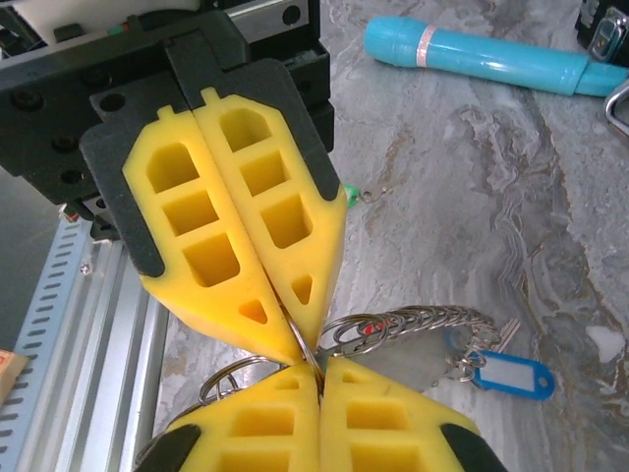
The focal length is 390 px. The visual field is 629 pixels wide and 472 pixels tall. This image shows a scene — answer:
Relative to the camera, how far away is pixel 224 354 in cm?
27.5

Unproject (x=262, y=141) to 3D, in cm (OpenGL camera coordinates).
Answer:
(-1.3, 2.3, -9.3)

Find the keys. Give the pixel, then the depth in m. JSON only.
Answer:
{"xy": [511, 374], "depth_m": 0.217}

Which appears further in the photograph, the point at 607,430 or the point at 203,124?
the point at 607,430

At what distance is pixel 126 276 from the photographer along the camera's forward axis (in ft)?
1.102

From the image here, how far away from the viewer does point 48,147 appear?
0.336ft

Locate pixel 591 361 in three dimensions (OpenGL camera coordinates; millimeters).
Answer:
(161, -73, -222)

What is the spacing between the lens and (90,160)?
86mm

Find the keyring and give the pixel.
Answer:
(413, 319)

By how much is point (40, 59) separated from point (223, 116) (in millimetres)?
47

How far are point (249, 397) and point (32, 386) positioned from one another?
0.316 meters

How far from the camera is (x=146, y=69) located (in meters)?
0.099

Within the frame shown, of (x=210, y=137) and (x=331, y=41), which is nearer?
(x=210, y=137)

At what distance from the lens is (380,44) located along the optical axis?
0.382 m

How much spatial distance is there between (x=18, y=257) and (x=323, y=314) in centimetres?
41.7

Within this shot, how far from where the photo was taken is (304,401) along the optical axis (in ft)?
0.234

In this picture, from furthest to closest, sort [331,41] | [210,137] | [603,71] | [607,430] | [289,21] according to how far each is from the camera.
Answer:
[331,41]
[603,71]
[607,430]
[289,21]
[210,137]

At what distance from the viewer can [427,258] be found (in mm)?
280

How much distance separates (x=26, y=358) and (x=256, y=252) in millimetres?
325
